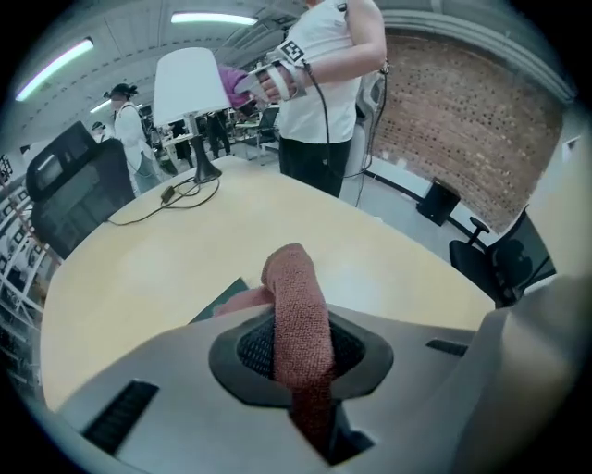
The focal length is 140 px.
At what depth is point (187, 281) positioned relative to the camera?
170 millimetres

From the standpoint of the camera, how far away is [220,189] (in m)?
0.347

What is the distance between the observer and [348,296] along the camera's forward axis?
170 mm

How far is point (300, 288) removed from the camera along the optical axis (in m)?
0.091

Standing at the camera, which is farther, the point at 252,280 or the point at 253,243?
the point at 253,243

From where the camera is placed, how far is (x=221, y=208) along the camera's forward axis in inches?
11.30

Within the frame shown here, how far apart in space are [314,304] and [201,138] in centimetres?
50.4

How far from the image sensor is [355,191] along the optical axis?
188.8 cm

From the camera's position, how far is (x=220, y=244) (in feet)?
0.723

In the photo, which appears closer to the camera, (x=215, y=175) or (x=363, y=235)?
(x=363, y=235)

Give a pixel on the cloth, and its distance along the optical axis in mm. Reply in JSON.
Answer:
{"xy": [294, 305], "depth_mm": 81}

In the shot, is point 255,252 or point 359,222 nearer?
point 255,252

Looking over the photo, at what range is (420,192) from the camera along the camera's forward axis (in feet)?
5.855

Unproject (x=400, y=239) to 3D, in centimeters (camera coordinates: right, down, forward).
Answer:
(20.6, 0.8, 24.1)

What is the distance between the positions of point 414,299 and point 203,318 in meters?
0.283

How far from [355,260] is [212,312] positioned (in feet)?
0.681

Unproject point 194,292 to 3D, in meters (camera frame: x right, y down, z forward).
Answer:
(-0.141, 0.079, 0.162)

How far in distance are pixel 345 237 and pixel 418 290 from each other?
15.0 centimetres
